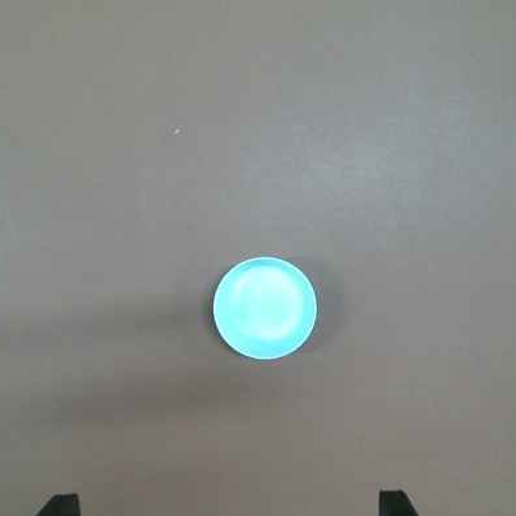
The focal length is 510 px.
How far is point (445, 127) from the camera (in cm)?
58.6
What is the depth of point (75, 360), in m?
0.653
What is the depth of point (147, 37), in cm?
57.9
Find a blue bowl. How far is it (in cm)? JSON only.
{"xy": [265, 297], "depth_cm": 62.4}
